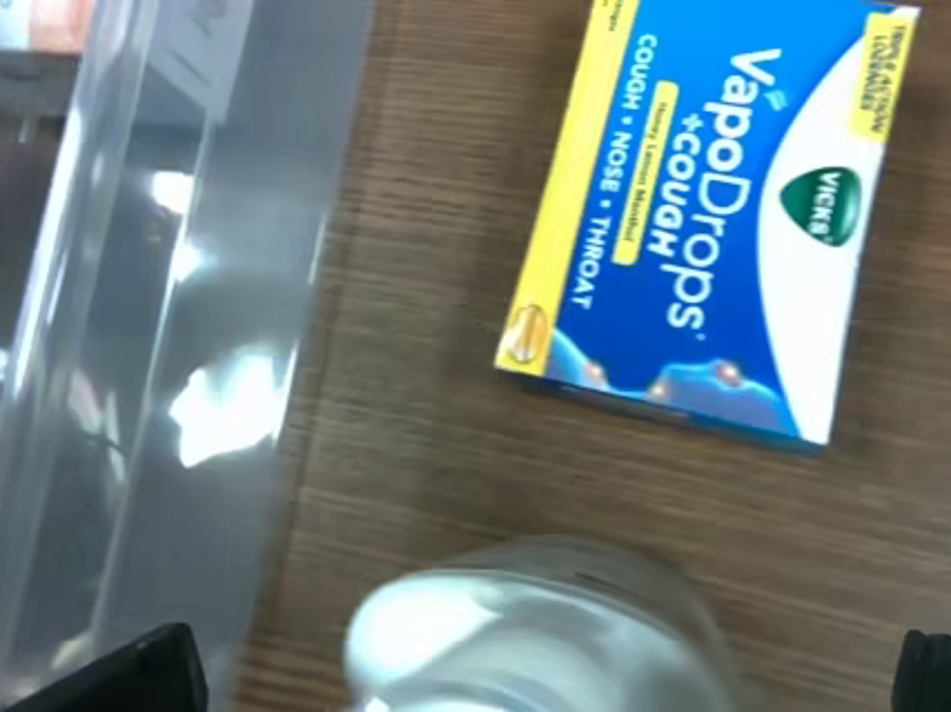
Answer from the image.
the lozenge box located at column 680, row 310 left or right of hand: right
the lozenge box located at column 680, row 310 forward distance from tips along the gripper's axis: 92 mm
